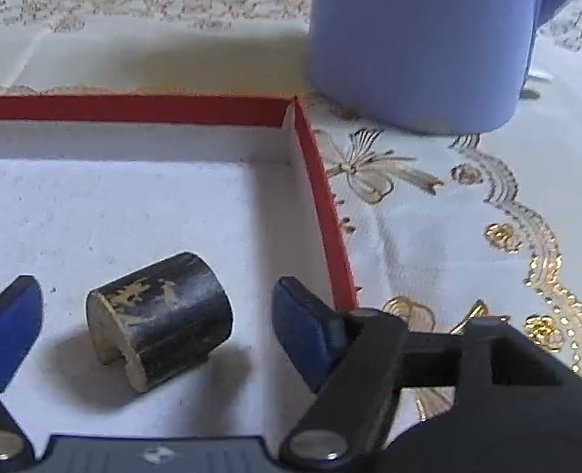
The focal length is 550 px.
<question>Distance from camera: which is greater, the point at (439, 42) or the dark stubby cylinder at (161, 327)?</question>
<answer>point at (439, 42)</answer>
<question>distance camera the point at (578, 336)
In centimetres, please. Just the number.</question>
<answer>19.8</answer>
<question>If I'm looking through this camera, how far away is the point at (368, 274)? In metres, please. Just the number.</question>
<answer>0.217</answer>
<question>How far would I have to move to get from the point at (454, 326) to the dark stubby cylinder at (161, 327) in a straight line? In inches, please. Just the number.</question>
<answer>4.3</answer>
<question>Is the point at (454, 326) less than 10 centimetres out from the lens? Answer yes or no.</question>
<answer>no</answer>
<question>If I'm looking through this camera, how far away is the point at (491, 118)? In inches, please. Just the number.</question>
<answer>12.4</answer>
